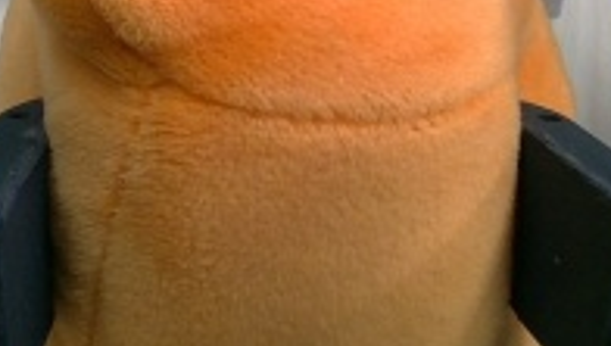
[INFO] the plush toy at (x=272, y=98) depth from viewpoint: 6.6 cm.
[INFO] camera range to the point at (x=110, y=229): 7.3 cm.
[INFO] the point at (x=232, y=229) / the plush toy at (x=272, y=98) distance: 1.4 cm.
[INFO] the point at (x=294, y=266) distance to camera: 7.1 cm.
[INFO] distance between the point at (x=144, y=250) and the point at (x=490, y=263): 4.0 cm.
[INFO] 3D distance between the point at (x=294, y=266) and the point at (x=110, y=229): 2.0 cm.
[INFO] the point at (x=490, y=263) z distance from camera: 8.4 cm.
